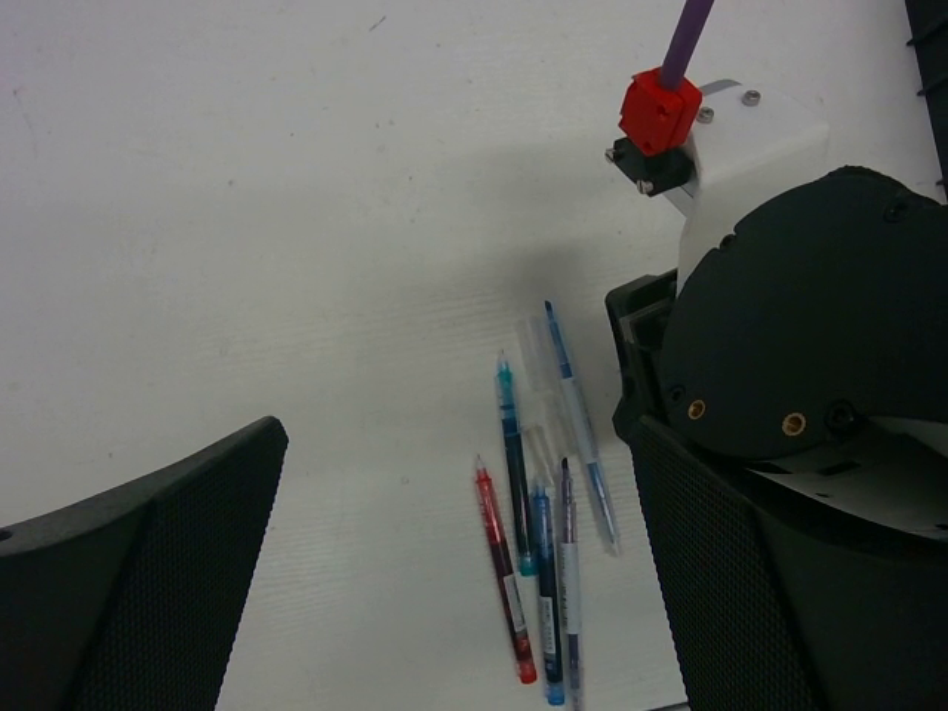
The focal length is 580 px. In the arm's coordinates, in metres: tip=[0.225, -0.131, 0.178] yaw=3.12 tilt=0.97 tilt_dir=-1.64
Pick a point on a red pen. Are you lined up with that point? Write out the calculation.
Red pen: at (485, 488)
Spot straight below the gripper: (440, 444)
Gap right in the image ≈ 0.025 m
Gap up in the image ≈ -0.023 m
Image right, in the arm's axes = (cos(yaw), sin(yaw)) = (cos(3.12), sin(3.12)) = (-1.000, 0.022)
Image up, in the arm's axes = (-sin(yaw), cos(yaw)) = (-0.022, -1.000)
Move = gap right * image right + gap up * image up = 0.025 * (-1.000, 0.022) + (-0.023) * (-0.022, -1.000) = (-0.024, 0.024) m
Target = tip + move = (0.225, -0.131) + (-0.024, 0.024) = (0.201, -0.107) m
Distance to move = sqrt((-0.024)^2 + 0.024^2) = 0.034 m
Lined up (within 0.02 m)? 0.034 >= 0.02, so no
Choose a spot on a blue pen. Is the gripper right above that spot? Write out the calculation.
Blue pen: at (571, 388)
Spot straight below the gripper: (440, 444)
Gap right in the image ≈ 0.072 m
Gap up in the image ≈ 0.031 m
Image right, in the arm's axes = (cos(yaw), sin(yaw)) = (cos(3.12), sin(3.12)) = (-1.000, 0.022)
Image up, in the arm's axes = (-sin(yaw), cos(yaw)) = (-0.022, -1.000)
Move = gap right * image right + gap up * image up = 0.072 * (-1.000, 0.022) + 0.031 * (-0.022, -1.000) = (-0.073, -0.029) m
Target = tip + move = (0.225, -0.131) + (-0.073, -0.029) = (0.152, -0.160) m
Distance to move = sqrt((-0.073)^2 + (-0.029)^2) = 0.079 m
Lined up (within 0.02 m)? 0.079 >= 0.02, so no
